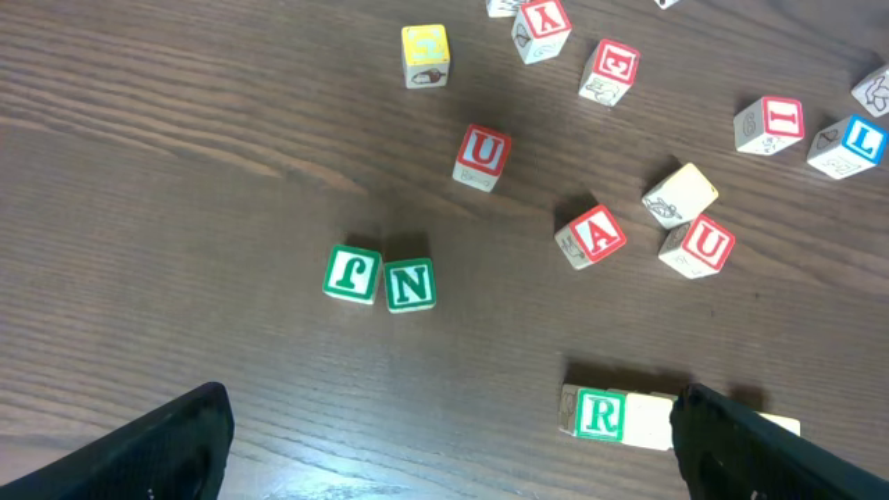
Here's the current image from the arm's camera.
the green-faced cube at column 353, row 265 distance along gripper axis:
6.7 in.
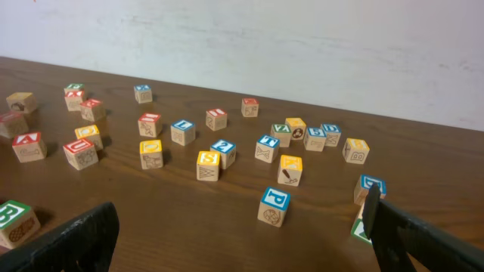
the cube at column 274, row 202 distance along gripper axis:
6.1 in.
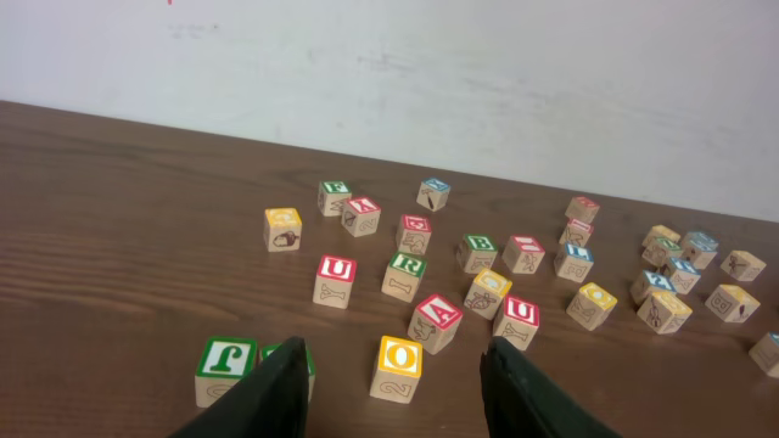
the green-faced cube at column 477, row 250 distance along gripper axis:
11.0 in.
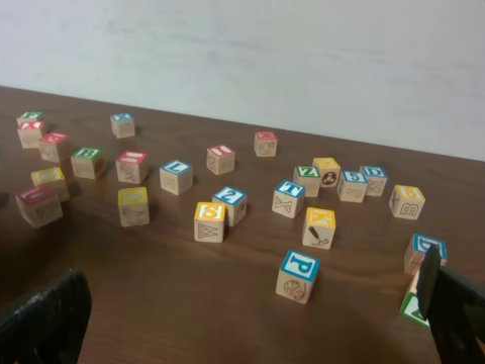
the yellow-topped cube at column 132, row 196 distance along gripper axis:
9.5 in.
